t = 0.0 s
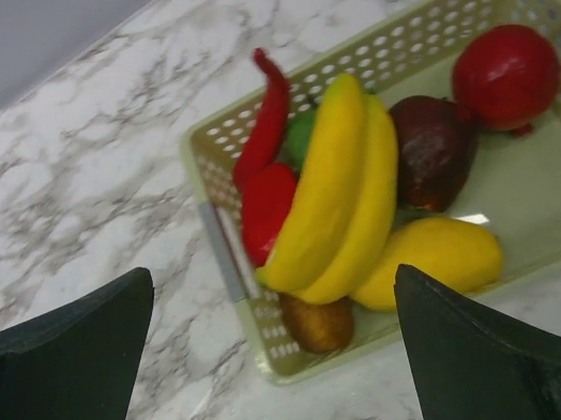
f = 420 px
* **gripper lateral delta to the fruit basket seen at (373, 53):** right by 7.5 centimetres
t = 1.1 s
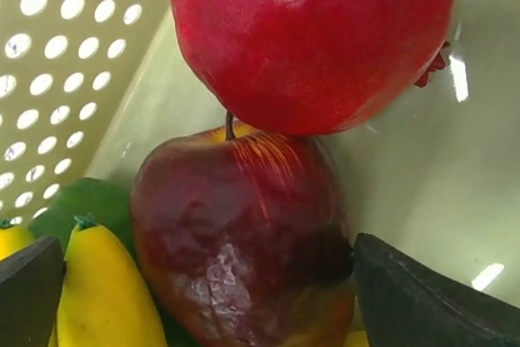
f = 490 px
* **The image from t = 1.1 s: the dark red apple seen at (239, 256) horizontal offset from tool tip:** right by 0.9 centimetres
